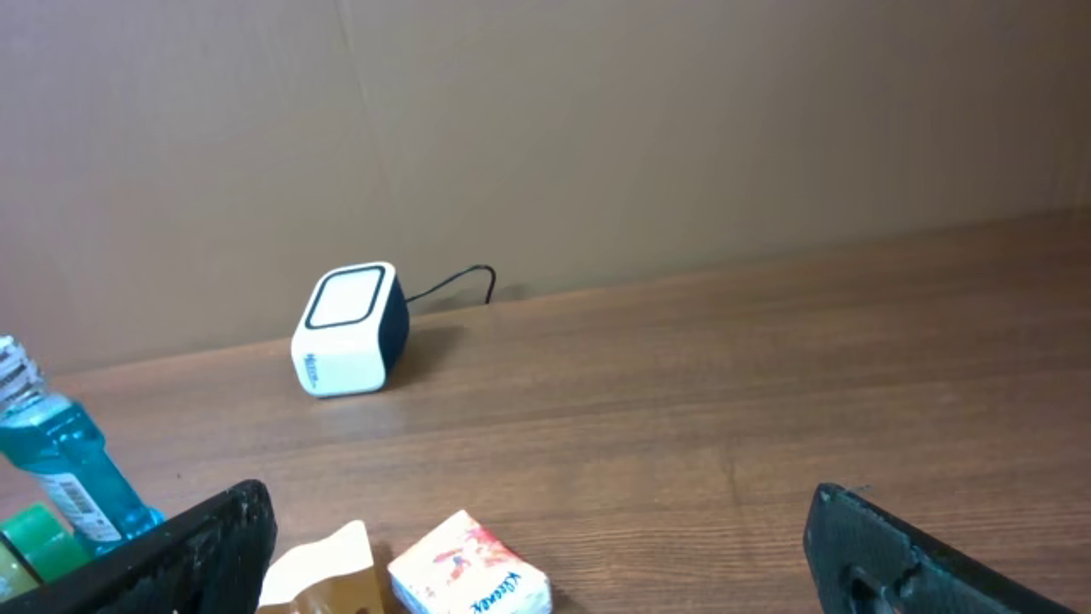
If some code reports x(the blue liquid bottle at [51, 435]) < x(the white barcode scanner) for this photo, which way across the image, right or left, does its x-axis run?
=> Right
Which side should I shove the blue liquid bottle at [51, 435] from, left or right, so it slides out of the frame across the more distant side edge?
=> Left
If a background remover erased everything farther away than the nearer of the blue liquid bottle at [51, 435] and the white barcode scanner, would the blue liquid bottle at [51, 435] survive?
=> Yes
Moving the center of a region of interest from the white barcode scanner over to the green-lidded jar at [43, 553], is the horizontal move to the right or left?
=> Left
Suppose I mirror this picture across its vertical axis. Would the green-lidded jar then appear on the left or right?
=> Right
